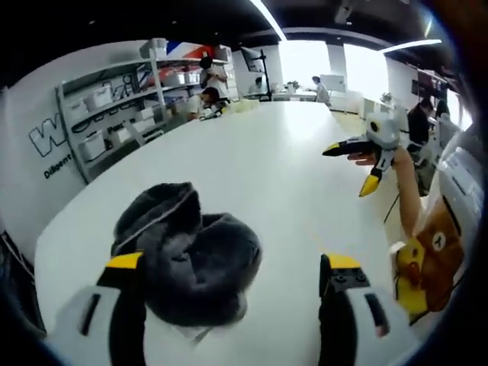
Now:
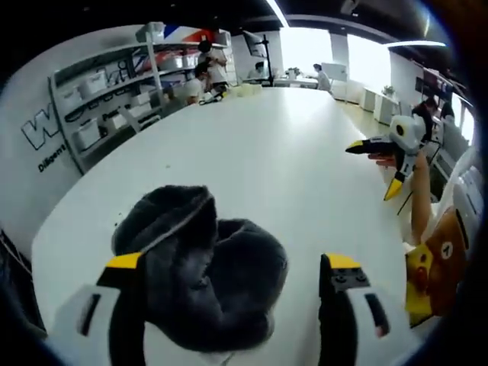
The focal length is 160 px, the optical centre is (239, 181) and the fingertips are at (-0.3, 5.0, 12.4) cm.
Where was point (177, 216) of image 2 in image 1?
[168, 206]
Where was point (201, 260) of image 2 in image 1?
[184, 240]
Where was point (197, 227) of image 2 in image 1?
[183, 216]
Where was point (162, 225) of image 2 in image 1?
[156, 212]
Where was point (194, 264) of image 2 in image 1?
[177, 242]
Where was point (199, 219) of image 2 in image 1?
[184, 209]
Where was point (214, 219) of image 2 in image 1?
[198, 211]
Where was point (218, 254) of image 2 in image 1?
[200, 239]
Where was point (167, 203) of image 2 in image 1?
[161, 197]
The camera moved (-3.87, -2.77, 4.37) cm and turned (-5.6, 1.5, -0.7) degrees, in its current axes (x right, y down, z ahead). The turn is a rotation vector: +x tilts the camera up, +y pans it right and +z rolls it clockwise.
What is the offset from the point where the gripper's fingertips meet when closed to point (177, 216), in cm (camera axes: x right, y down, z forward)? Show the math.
Match in image 1: (168, 206)
Lens distortion: small
Corrected for the turn = (168, 206) rotated by (5.6, -1.5, 0.7) degrees = (163, 189)
Shift in y = 189 - 216 = -27 px
Pixels from centre = 189 - 181 = 8 px
Depth = (focal length · move down - pixels from centre · move ahead) / shift = (160 · (-2.77) - 8 · 4.37) / (-27) = (-443.2 - 34.96) / (-27) = -478.16 / (-27) = 17.7 cm
Right of the camera ≈ -7.3 cm
Down from the camera ≈ 4.1 cm
From the fingertips = (right, down, depth) - fingertips = (-7.3, 4.1, 17.7) - (-0.3, 5.0, 12.4) = (-7.0, -0.9, 5.3) cm
Between the fingers? no
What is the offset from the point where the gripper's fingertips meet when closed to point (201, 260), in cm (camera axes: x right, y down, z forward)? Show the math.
Match in image 1: (184, 240)
Lens distortion: large, but it mostly cancels out here
Corrected for the turn = (184, 240) rotated by (5.6, -1.5, 0.7) degrees = (180, 223)
Shift in y = 223 - 260 = -37 px
Pixels from centre = 223 - 181 = 42 px
Depth = (focal length · move down - pixels from centre · move ahead) / shift = (160 · (-2.77) - 42 · 4.37) / (-37) = (-443.2 - 183.54) / (-37) = -626.74 / (-37) = 16.9 cm
Right of the camera ≈ -4.4 cm
Down from the camera ≈ 9.3 cm
From the fingertips = (right, down, depth) - fingertips = (-4.4, 9.3, 16.9) - (-0.3, 5.0, 12.4) = (-4.1, 4.3, 4.5) cm
Between the fingers? no
